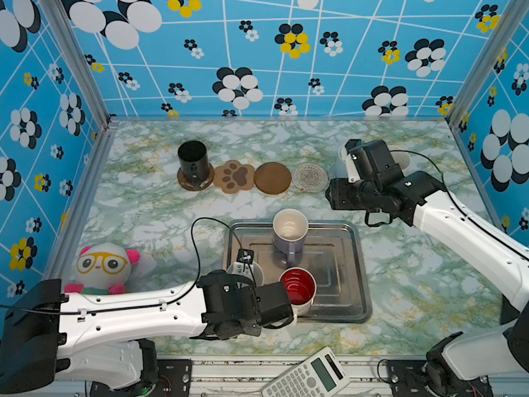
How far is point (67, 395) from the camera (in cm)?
73.6
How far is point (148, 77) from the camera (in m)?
1.144
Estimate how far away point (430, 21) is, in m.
0.995
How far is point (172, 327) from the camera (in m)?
0.480
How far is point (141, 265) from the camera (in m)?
0.911
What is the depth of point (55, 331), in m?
0.479
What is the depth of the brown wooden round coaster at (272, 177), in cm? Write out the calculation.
Edge pixels: (254, 177), (291, 177)
Actual size ≈ 10.9 cm
Size in pixels = 291 - 254 = 37 px
Focal length ≈ 360 px
Distance from the camera = focal length * actual size / size in pixels = 360 * 10.9 / 37 = 106.1 cm
